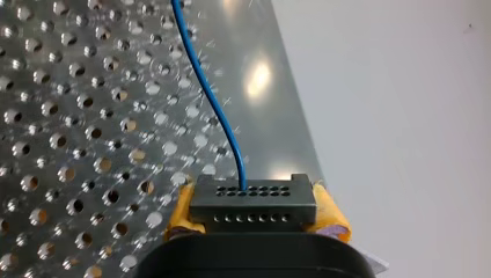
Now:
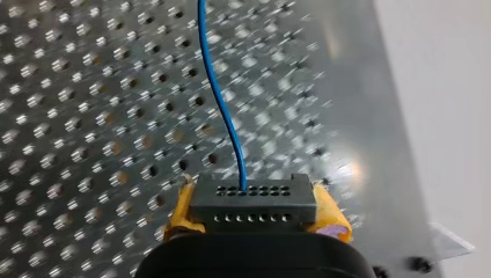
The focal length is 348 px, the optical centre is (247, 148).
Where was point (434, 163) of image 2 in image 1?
[345, 184]
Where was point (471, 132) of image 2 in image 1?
[377, 151]
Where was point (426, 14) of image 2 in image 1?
[327, 39]
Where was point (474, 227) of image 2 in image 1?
[387, 244]
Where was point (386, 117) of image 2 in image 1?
[295, 141]
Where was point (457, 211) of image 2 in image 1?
[371, 229]
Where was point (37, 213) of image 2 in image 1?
out of view
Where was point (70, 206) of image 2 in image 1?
out of view
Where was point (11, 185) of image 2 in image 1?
out of view
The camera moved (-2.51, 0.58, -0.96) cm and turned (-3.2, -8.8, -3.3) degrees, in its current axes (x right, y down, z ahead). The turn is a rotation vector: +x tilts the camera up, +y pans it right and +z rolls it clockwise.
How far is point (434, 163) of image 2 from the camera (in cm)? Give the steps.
Match in image 1: (345, 184)
Lens distortion: small
Corrected for the turn = (345, 184) rotated by (3.2, 8.8, 3.3) degrees = (403, 173)
Parallax in x = 403 - 434 = -31 px
Pixels from centre = 403 - 247 = 156 px
Depth = (focal length * move right - pixels from centre * move ahead) / parallax = (348 * (-2.51) - 156 * (-0.96)) / (-31) = (-873.48 - (-149.76)) / (-31) = -723.72 / (-31) = 23.3 cm
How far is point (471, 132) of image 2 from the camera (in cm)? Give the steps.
Match in image 1: (377, 151)
Lens distortion: small
Corrected for the turn = (377, 151) rotated by (3.2, 8.8, 3.3) degrees = (442, 141)
Parallax in x = 442 - 471 = -29 px
Pixels from centre = 442 - 247 = 195 px
Depth = (focal length * move right - pixels from centre * move ahead) / parallax = (348 * (-2.51) - 195 * (-0.96)) / (-29) = (-873.48 - (-187.2)) / (-29) = -686.28 / (-29) = 23.7 cm
